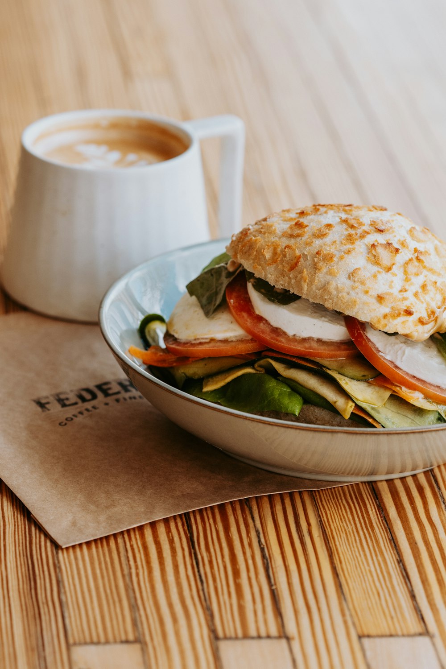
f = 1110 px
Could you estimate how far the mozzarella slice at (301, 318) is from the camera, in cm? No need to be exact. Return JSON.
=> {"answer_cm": 49}
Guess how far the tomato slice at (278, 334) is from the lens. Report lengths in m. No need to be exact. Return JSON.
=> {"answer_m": 0.49}
